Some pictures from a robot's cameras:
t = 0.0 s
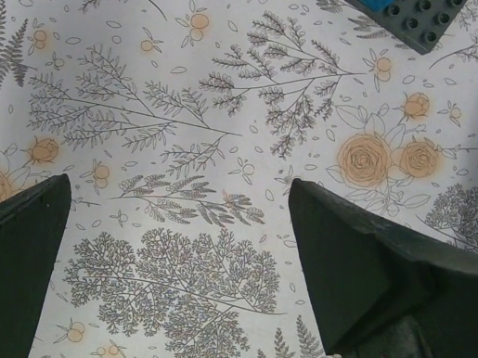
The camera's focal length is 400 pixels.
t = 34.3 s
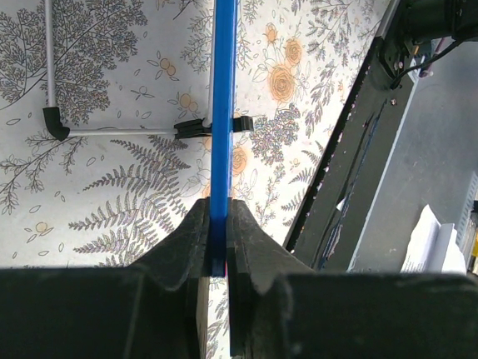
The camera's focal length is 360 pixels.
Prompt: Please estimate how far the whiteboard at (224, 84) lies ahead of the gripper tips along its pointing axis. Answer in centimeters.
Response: 1.0

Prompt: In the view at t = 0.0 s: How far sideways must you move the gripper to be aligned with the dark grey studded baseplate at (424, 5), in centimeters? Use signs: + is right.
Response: 17.5

